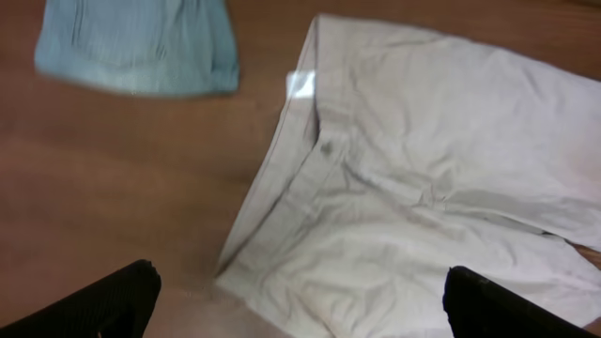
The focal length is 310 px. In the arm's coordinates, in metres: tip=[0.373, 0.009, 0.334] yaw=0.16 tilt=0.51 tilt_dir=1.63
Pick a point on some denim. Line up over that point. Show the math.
Denim: pixel (145, 47)
Spot straight below the gripper: (286, 205)
Error right in the picture ≈ -0.195 m
Error up in the picture ≈ 0.214 m
Picture right, in the arm's axes = (cos(yaw), sin(yaw)) = (cos(0.16), sin(0.16)) = (0.987, 0.159)
Picture up, in the arm's axes = (-sin(yaw), cos(yaw)) = (-0.159, 0.987)
Move = error right × picture right + error up × picture up = -0.195 × (0.987, 0.159) + 0.214 × (-0.159, 0.987) = (-0.226, 0.180) m
New position = tip + move = (0.373, 0.009) + (-0.226, 0.180) = (0.147, 0.189) m
Length of the move = √((-0.226)² + 0.180²) = 0.289 m
Already lined up (within 0.02 m)? 0.289 ≥ 0.02, so no
